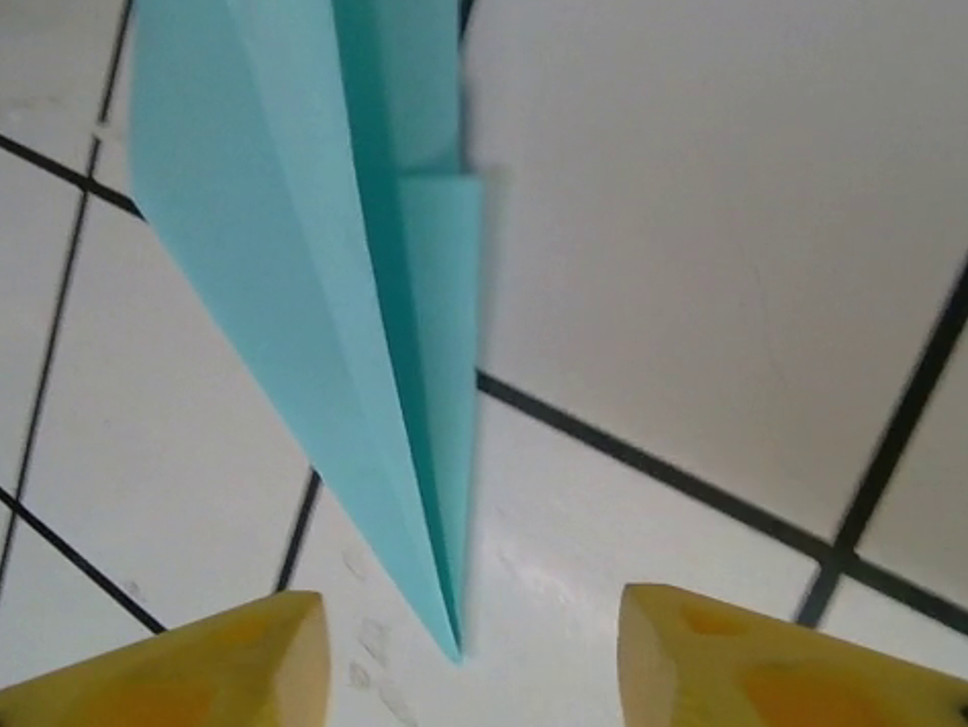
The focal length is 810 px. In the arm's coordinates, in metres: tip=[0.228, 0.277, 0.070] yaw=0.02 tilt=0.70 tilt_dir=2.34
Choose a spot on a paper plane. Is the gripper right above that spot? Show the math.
Paper plane: pixel (335, 223)
Spot straight below the gripper: (635, 527)
Gap right in the image ≈ -0.064 m
Gap up in the image ≈ 0.060 m
Image right, in the arm's axes = (cos(yaw), sin(yaw)) = (cos(0.02), sin(0.02)) = (1.000, 0.020)
Image up, in the arm's axes = (-sin(yaw), cos(yaw)) = (-0.020, 1.000)
Move = gap right * image right + gap up * image up = -0.064 * (1.000, 0.020) + 0.060 * (-0.020, 1.000) = (-0.065, 0.059) m
Target = tip + move = (0.228, 0.277) + (-0.065, 0.059) = (0.163, 0.336) m
Distance to move = sqrt((-0.065)^2 + 0.059^2) = 0.088 m
Lined up (within 0.02 m)? 0.088 >= 0.02, so no
